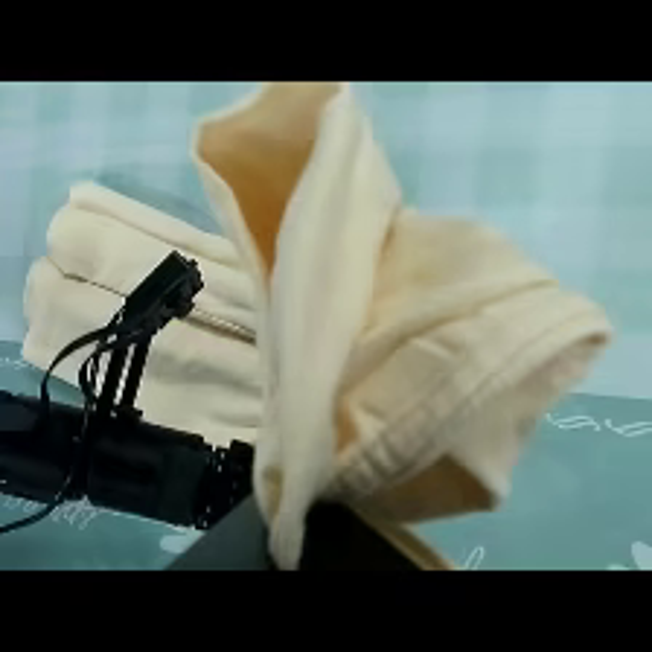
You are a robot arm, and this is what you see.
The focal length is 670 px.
From where the picture was taken, the spot at (x=211, y=263) is about 51.8 cm away.
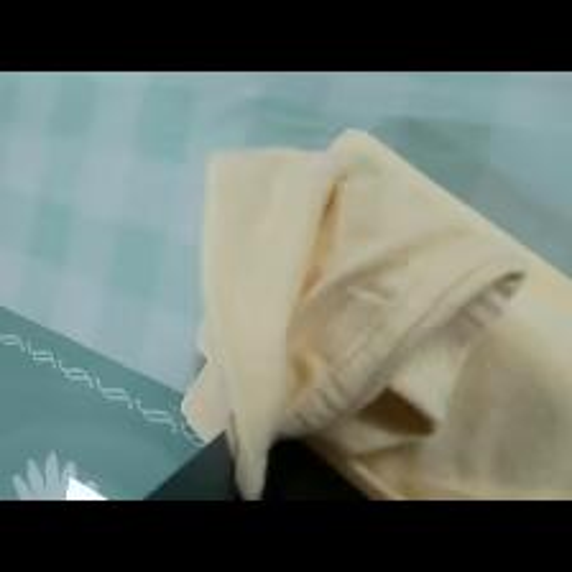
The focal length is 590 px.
From where the picture was taken, the spot at (x=159, y=144) is about 33.4 cm away.
